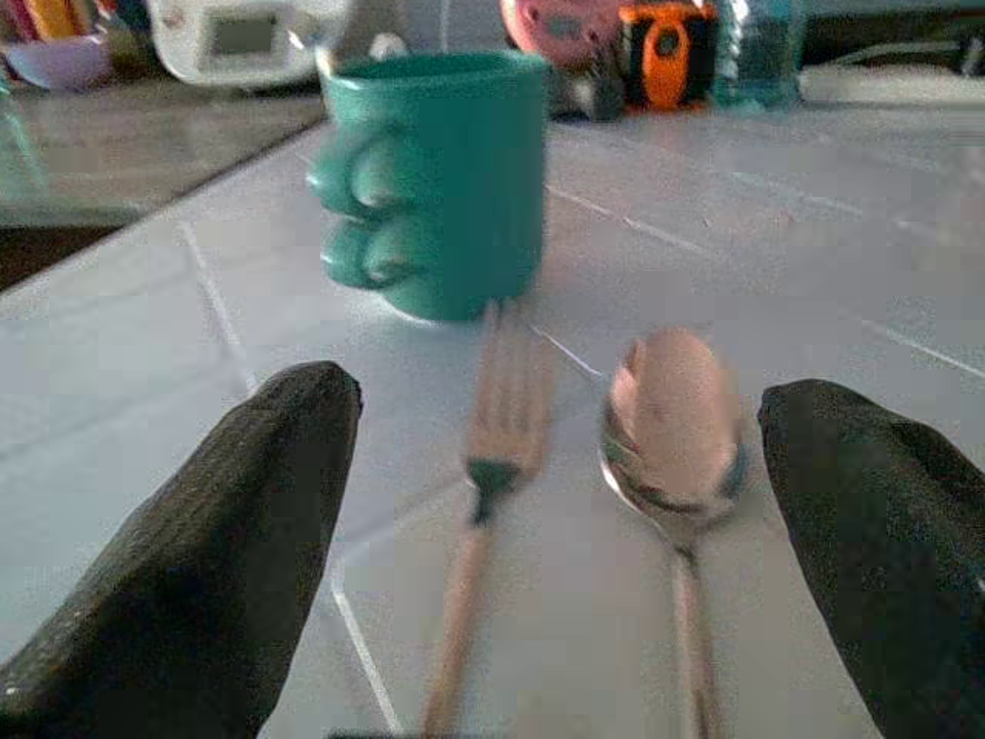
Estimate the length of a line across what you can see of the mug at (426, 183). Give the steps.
True size ≈ 7.7 cm
Edge pixels: (308, 180), (542, 187)
Size in pixels = sqrt((542 - 308)^2 + (187 - 180)^2) = 234 px
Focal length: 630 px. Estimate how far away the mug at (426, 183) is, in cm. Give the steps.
Depth = focal length * true size / size in pixels = 630 * 7.7 / 234 = 20.7 cm
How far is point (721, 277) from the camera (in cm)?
26.4
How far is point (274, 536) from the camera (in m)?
0.07
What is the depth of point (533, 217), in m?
0.22
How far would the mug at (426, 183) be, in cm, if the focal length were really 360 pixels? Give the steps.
Depth = focal length * true size / size in pixels = 360 * 7.7 / 234 = 11.8 cm
